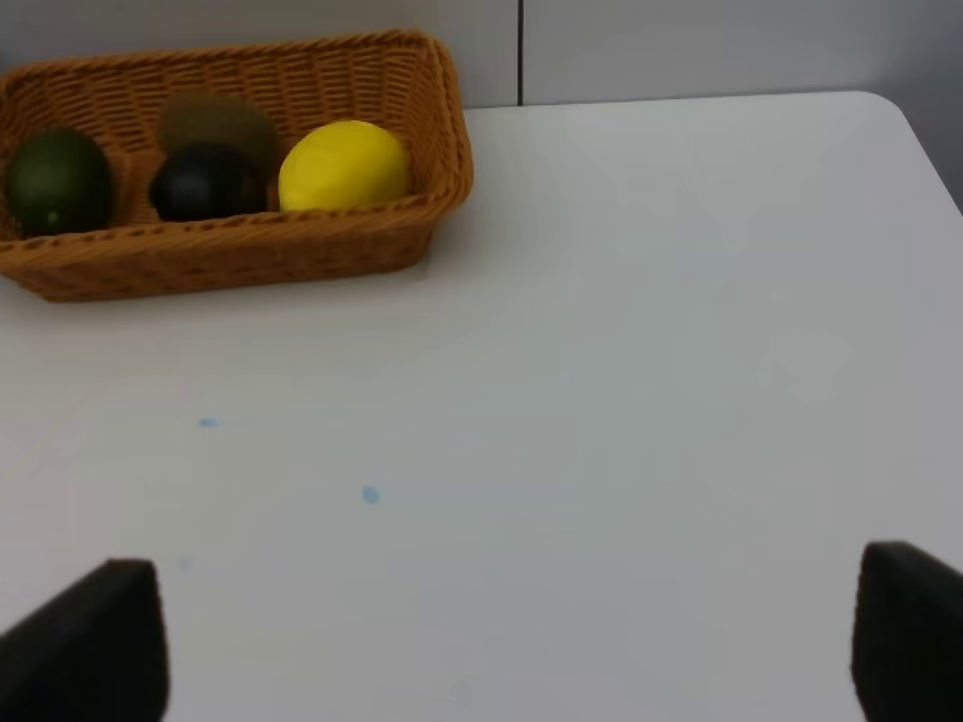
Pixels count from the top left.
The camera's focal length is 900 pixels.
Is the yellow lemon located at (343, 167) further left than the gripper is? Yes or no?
Yes.

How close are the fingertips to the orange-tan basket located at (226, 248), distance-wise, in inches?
16.0 in.

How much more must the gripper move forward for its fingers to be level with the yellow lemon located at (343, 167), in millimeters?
421 mm.

